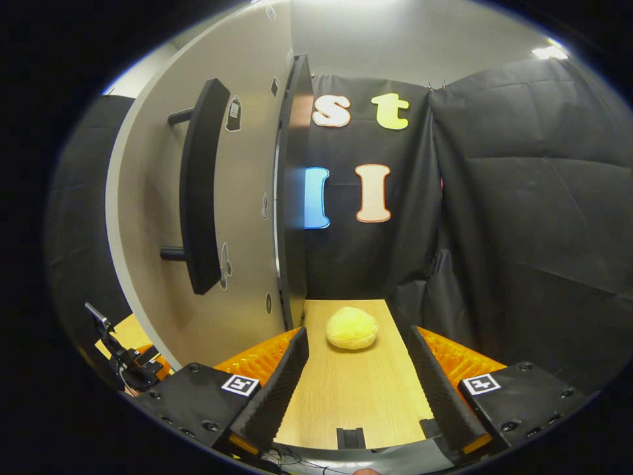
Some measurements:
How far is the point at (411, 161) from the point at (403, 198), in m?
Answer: Somewhere around 0.219 meters.
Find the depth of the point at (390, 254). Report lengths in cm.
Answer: The depth is 93.2 centimeters.
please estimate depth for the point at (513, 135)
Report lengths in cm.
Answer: 36.7 centimeters or so.
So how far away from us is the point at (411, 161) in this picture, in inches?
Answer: It's 34.4 inches away.
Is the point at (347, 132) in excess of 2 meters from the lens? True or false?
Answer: false
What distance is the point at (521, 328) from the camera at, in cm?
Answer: Its depth is about 33.6 centimeters.
